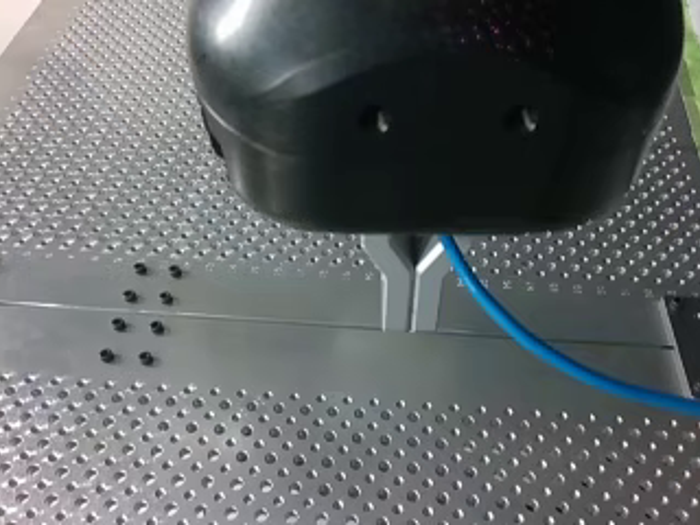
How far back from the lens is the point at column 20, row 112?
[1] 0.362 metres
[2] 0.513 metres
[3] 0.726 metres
3
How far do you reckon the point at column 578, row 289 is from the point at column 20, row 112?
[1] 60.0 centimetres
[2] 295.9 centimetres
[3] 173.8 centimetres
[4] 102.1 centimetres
1
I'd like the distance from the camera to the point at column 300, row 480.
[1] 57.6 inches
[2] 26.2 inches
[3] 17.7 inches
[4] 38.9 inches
3
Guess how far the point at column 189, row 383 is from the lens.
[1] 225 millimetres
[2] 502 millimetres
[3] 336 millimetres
2
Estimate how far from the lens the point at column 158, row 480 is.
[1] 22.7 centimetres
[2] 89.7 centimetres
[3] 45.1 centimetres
3
